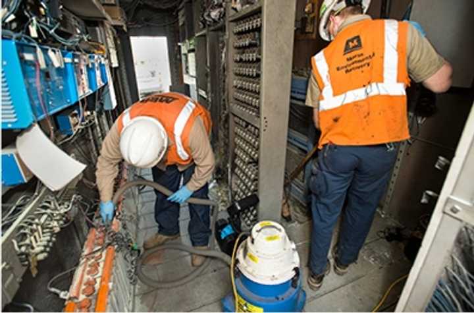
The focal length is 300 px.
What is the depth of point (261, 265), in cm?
134.0
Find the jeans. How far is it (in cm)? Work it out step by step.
Location: (349, 186)
Edges: (320, 273), (365, 145)
Size in pixels = sqrt((365 - 320)^2 + (273 - 145)^2) = 136 px
Actual size ≈ 75.9 cm
Depth = focal length * actual size / size in pixels = 300 * 75.9 / 136 = 167.4 cm
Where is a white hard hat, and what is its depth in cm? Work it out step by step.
Location: (143, 142)
Edges: (139, 167), (148, 116)
Size in pixels = sqrt((148 - 139)^2 + (167 - 116)^2) = 52 px
Actual size ≈ 25.3 cm
Depth = focal length * actual size / size in pixels = 300 * 25.3 / 52 = 146.0 cm
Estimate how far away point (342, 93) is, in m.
1.481
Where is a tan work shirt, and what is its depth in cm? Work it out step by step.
Location: (415, 62)
Edges: (308, 88), (433, 49)
Size in pixels = sqrt((433 - 308)^2 + (88 - 49)^2) = 131 px
Actual size ≈ 60.7 cm
Depth = focal length * actual size / size in pixels = 300 * 60.7 / 131 = 139.0 cm
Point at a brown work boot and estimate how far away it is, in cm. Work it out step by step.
Location: (158, 240)
Edges: (143, 244), (178, 234)
Size in pixels = sqrt((178 - 143)^2 + (244 - 234)^2) = 36 px
Actual size ≈ 27.9 cm
Depth = focal length * actual size / size in pixels = 300 * 27.9 / 36 = 232.5 cm
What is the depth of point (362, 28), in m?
1.394
